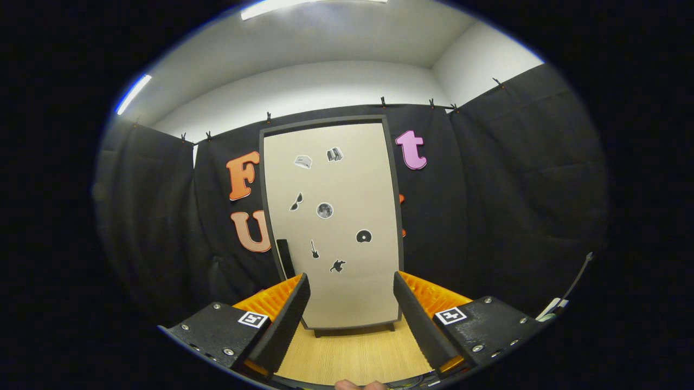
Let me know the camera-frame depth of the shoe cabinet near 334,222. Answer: 454 millimeters.
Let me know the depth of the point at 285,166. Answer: 444 millimeters.
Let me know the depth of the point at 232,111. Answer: 1262 millimeters.
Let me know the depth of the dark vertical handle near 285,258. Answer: 420 millimeters.
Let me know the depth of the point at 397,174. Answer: 992 millimeters.
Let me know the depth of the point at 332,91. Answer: 1318 millimeters.
